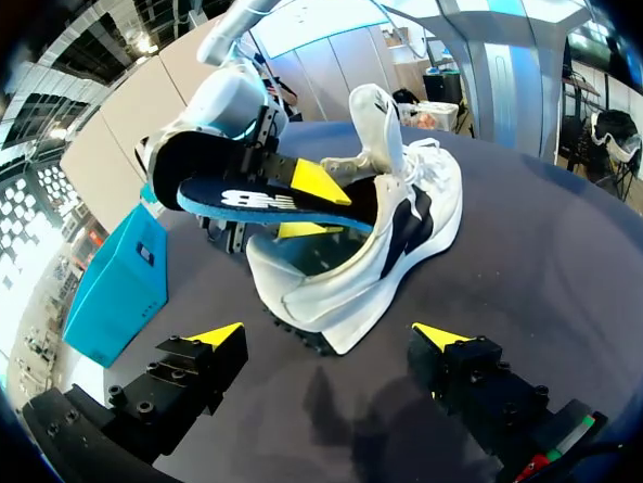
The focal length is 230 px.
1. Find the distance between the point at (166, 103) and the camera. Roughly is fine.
I'd say 1.44 meters.
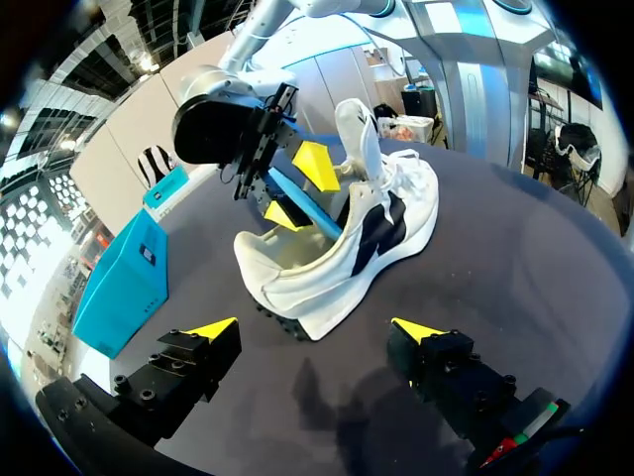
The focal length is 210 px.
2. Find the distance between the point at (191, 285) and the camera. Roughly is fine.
I'd say 0.35 meters.
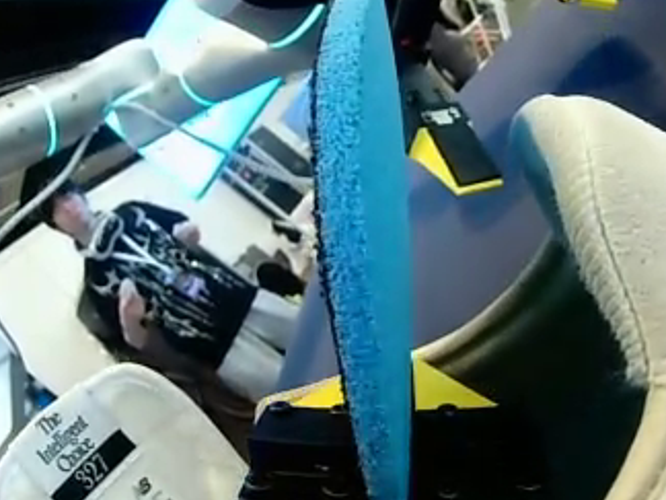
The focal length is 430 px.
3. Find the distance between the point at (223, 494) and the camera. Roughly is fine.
I'd say 0.12 meters.
